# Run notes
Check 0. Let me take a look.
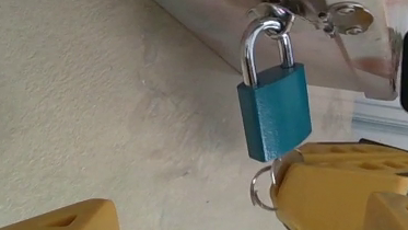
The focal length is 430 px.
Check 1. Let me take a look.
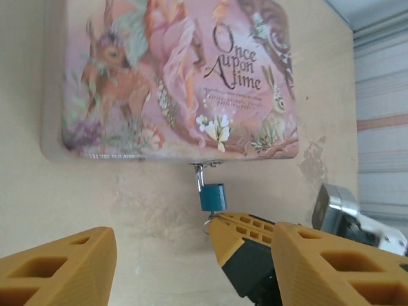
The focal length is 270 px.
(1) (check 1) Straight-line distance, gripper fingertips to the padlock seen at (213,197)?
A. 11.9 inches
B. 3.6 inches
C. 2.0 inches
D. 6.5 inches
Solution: D
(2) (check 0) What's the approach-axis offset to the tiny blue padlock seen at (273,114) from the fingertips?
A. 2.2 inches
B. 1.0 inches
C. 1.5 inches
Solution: C
